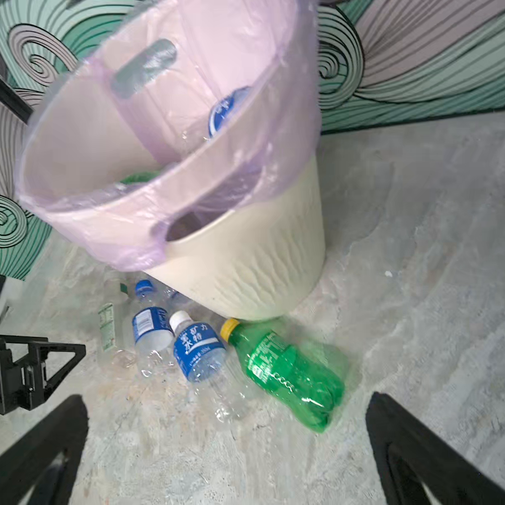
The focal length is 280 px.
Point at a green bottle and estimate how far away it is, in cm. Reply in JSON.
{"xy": [299, 381], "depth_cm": 30.9}
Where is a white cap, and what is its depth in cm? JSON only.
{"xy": [179, 318], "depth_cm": 42.1}
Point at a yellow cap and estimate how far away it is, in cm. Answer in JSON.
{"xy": [232, 323], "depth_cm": 38.4}
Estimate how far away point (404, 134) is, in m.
0.454
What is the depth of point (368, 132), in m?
0.485
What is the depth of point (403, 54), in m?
0.415
